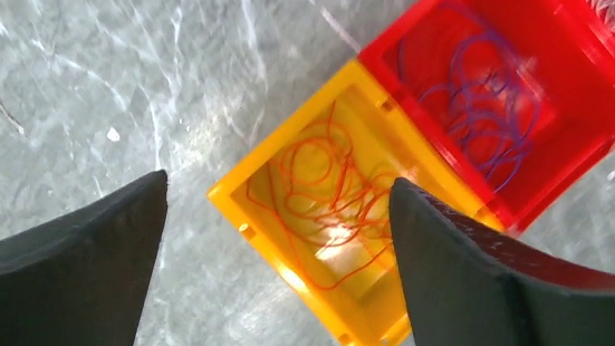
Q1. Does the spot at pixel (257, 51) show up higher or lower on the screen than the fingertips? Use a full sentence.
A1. The spot at pixel (257, 51) is higher in the 2D image.

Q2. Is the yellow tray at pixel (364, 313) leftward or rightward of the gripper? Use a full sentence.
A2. In the photo, the yellow tray at pixel (364, 313) is found to the right of the gripper.

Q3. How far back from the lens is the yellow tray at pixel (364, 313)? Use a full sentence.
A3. Measured from the camera, the yellow tray at pixel (364, 313) is 0.327 metres away.

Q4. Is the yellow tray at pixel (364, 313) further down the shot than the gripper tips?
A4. Yes.

